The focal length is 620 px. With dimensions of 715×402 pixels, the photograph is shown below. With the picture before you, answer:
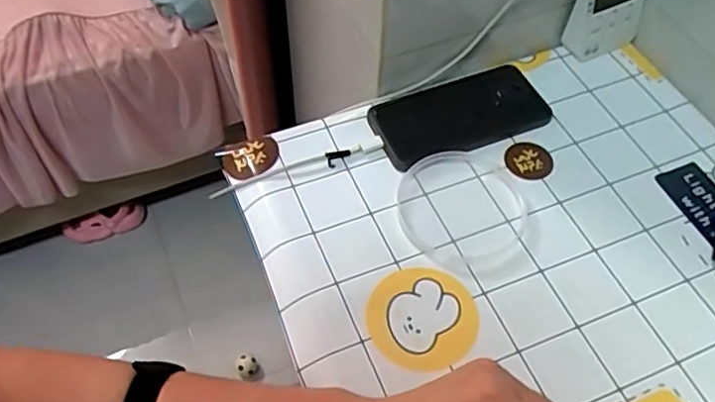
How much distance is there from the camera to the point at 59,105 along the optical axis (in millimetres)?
975

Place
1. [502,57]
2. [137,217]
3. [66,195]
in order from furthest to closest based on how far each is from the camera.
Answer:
[137,217] > [66,195] > [502,57]

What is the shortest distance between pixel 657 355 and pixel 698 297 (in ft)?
0.21

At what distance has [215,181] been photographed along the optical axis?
143.5 centimetres

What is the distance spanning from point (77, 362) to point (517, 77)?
0.43 meters

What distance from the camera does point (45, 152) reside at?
1027mm

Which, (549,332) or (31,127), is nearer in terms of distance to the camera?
(549,332)

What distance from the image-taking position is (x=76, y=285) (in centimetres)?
137.0

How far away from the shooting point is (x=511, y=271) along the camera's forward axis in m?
0.47

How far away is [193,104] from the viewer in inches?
42.33

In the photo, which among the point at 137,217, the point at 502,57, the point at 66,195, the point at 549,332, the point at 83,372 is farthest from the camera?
the point at 137,217

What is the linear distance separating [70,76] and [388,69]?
0.61 meters

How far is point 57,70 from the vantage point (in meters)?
0.93

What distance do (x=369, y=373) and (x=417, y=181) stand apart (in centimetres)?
16.6

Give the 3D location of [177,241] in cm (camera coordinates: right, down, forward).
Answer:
(-42.9, 9.6, 145.5)

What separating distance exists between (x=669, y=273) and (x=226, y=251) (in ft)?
3.73

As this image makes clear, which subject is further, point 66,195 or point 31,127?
point 66,195

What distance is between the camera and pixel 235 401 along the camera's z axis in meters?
0.36

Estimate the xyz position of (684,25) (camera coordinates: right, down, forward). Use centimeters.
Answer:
(30.1, -16.2, 57.1)

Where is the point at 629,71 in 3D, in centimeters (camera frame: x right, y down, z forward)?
(26.2, -12.5, 59.8)

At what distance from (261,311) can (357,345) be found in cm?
103.9

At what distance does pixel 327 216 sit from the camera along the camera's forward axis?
48.9 centimetres

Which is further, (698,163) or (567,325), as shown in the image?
(698,163)
